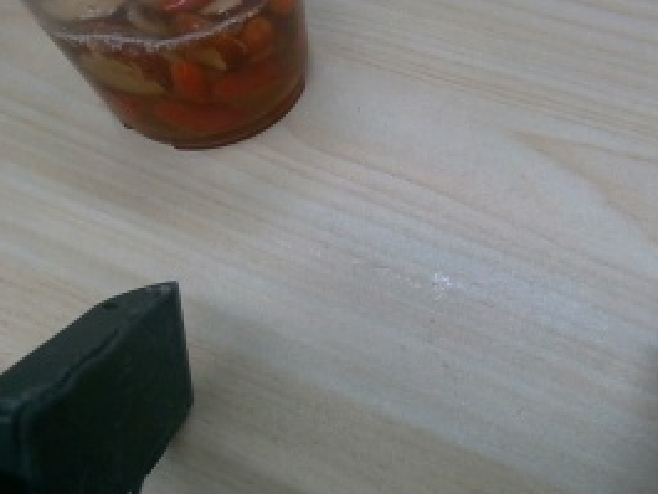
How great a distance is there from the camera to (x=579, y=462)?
8.6cm

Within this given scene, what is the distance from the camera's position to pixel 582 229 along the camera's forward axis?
0.351 feet

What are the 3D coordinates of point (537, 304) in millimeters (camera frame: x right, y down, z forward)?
(41, 11, 101)

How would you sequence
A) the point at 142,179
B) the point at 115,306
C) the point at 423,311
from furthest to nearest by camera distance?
1. the point at 142,179
2. the point at 423,311
3. the point at 115,306

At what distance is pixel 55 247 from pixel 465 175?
8.8cm

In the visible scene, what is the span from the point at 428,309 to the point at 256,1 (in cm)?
6.8

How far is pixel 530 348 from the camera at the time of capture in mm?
96

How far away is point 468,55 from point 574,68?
0.027m

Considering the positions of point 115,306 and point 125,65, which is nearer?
point 115,306

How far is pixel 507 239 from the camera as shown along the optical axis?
0.108 meters

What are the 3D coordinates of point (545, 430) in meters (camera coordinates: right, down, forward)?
(0.038, 0.032, 0.089)

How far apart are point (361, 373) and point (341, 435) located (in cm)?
1.2

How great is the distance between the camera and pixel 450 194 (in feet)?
0.378

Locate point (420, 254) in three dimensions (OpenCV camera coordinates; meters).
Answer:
(0.019, 0.002, 0.109)

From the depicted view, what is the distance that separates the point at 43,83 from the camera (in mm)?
146

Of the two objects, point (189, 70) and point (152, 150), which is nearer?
point (189, 70)

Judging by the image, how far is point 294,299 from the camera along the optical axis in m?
0.108

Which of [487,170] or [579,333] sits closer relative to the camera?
[579,333]

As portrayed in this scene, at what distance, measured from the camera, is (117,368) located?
2.71 inches

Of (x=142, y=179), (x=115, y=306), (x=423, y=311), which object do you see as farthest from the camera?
(x=142, y=179)

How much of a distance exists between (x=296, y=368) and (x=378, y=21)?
0.312 ft

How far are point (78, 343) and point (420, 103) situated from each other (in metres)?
0.092

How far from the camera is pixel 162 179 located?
0.126 m
